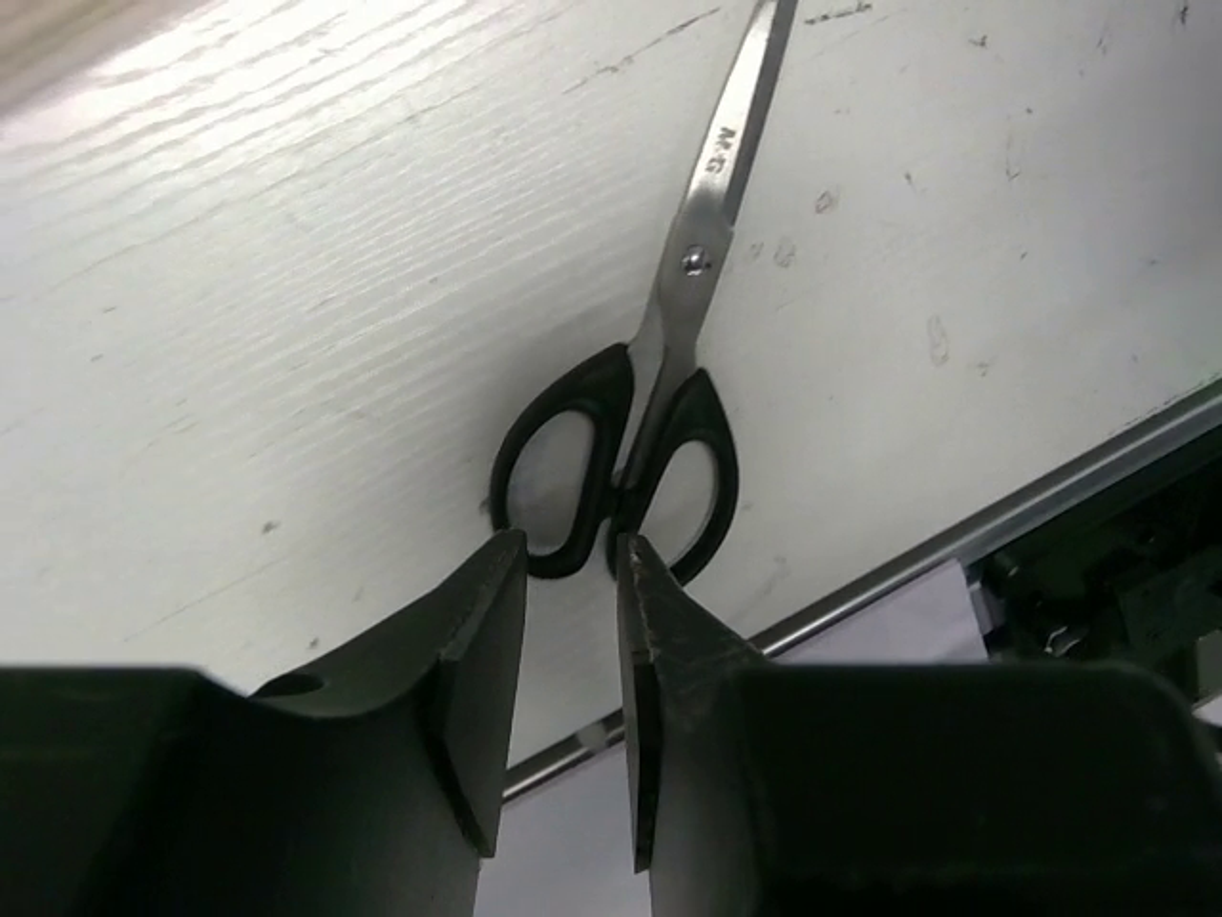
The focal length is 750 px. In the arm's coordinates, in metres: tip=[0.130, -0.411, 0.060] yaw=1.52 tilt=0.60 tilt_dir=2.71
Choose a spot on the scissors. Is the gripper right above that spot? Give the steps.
Scissors: pixel (684, 411)
Spot straight below the gripper: (533, 476)
Error right in the image: about 0.038 m
Error up in the image: about 0.016 m
Image right, in the arm's axes = (cos(yaw), sin(yaw)) = (cos(1.52), sin(1.52)) = (0.051, 0.999)
Image up, in the arm's axes = (-sin(yaw), cos(yaw)) = (-0.999, 0.051)
Move = error right * image right + error up * image up = 0.038 * (0.051, 0.999) + 0.016 * (-0.999, 0.051) = (-0.014, 0.039) m
Goal = tip + move = (0.130, -0.411) + (-0.014, 0.039) = (0.116, -0.372) m
Distance to move = sqrt((-0.014)^2 + 0.039^2) = 0.041 m
Lined up (within 0.02 m)? 0.041 >= 0.02, so no
